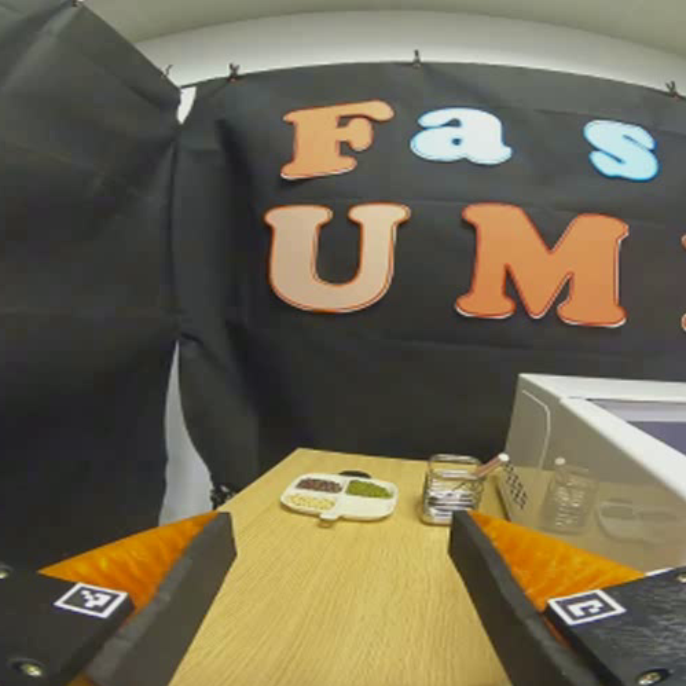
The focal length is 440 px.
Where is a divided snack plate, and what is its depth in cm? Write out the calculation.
Location: (319, 495)
Edge pixels: (282, 494), (395, 504)
Apparent size = √((395 − 282)² + (504 − 494)²) = 113 px
Real size ≈ 17.2 cm
Distance from the camera = focal length × real size ÷ apparent size = 440 × 17.2 ÷ 113 = 67.0 cm
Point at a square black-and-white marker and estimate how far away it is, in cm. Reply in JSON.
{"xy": [589, 605], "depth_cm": 6.9}
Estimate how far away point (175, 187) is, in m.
1.03
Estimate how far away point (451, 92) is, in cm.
90.5
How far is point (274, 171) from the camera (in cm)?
99.0
